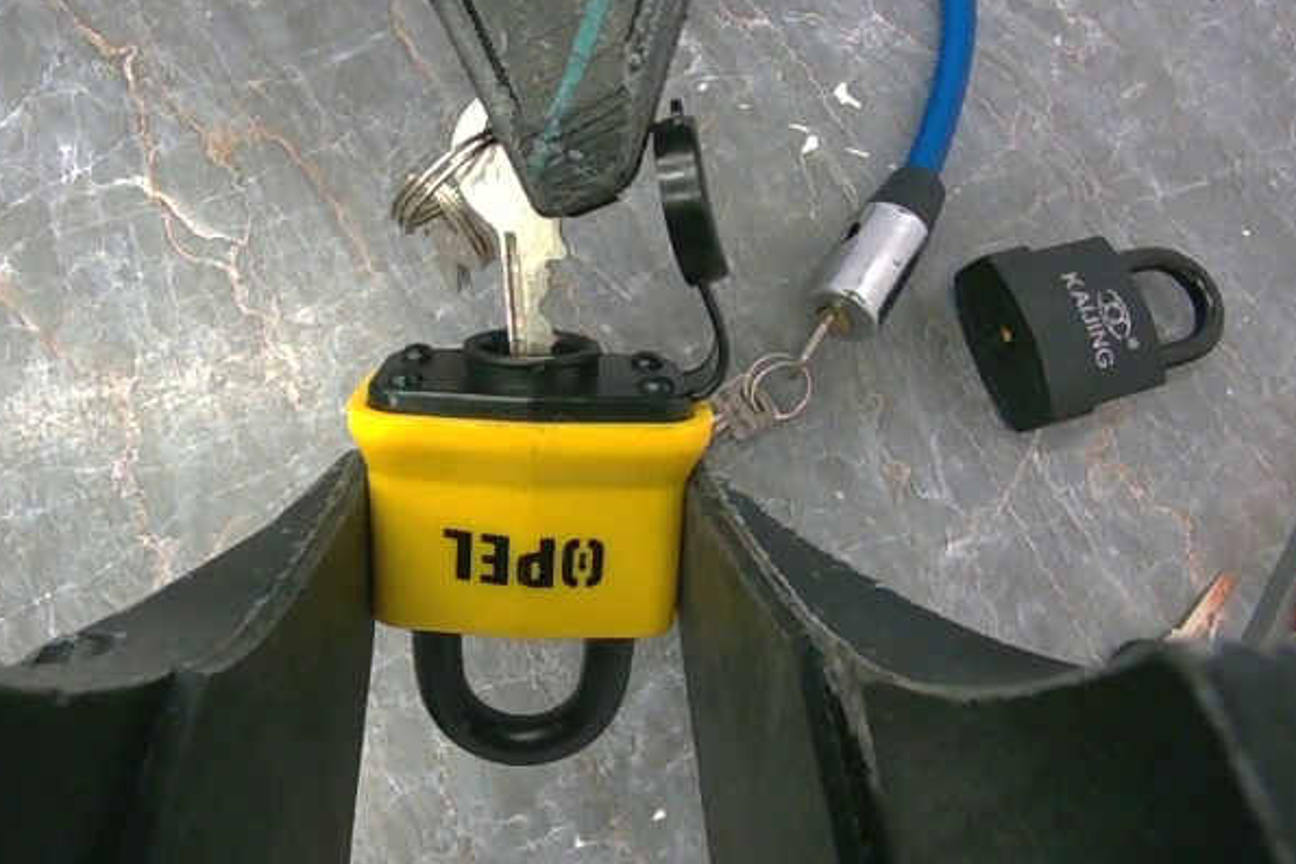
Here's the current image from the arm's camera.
How wide must the gripper open to fit around the black lock at 1066,347, in mm? Roughly is fine. -> Roughly 51 millimetres
Could you estimate how far the yellow lock at 528,501 is from the camera, in mm? Roughly is fine. -> Roughly 124 millimetres
Distance of the key at 528,233 from the lens, in mm? Roughly is fine. -> Roughly 126 millimetres
